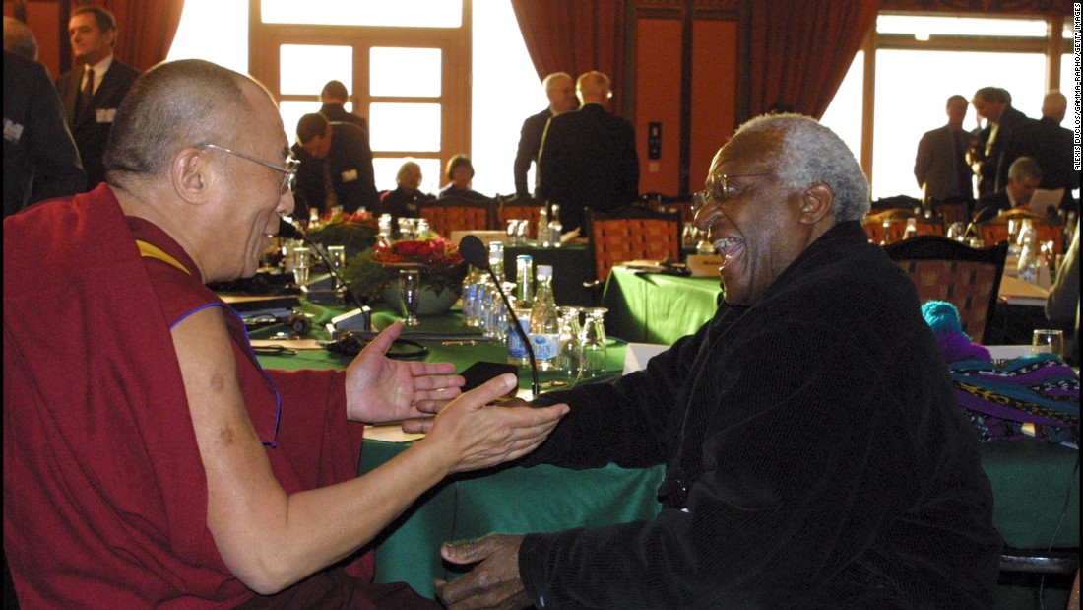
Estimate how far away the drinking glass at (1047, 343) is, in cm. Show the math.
Edges: (1031, 343), (1064, 343)
True size across the view ≈ 7.7 cm
Size in the image = 1064 - 1031 = 33 px
Focal length ≈ 1090 px
Depth = focal length * true size / size in the image = 1090 * 7.7 / 33 = 254.3 cm
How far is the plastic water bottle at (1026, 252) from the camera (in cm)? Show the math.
Edges: (1029, 219), (1027, 281)
True size across the view ≈ 26.5 cm
Size in the image = sqrt((1029 - 1027)^2 + (281 - 219)^2) = 62 px
Depth = focal length * true size / size in the image = 1090 * 26.5 / 62 = 465.9 cm
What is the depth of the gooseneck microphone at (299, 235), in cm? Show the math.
Edges: (278, 228), (365, 304)
True size across the view ≈ 34.9 cm
Size in the image = sqrt((365 - 278)^2 + (304 - 228)^2) = 116 px
Depth = focal length * true size / size in the image = 1090 * 34.9 / 116 = 327.9 cm
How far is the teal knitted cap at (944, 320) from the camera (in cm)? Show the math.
Edges: (921, 306), (967, 336)
True size across the view ≈ 11.5 cm
Size in the image = sqrt((967 - 921)^2 + (336 - 306)^2) = 55 px
Depth = focal length * true size / size in the image = 1090 * 11.5 / 55 = 227.9 cm
